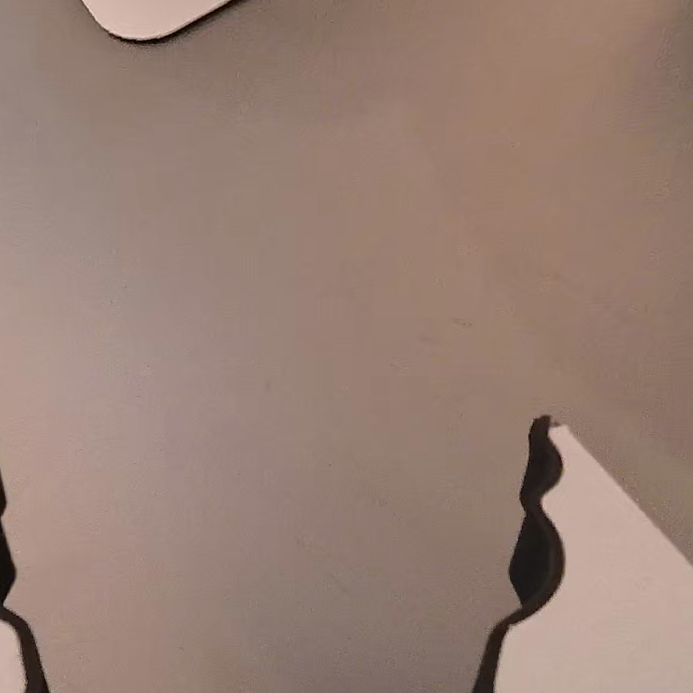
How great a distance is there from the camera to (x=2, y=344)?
0.881 ft

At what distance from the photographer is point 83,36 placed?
341 millimetres

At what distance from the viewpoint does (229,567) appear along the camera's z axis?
232mm

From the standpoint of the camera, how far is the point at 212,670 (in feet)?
0.707

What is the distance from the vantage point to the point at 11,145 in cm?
31.2

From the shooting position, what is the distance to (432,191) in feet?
1.013

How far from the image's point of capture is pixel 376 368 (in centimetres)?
27.1
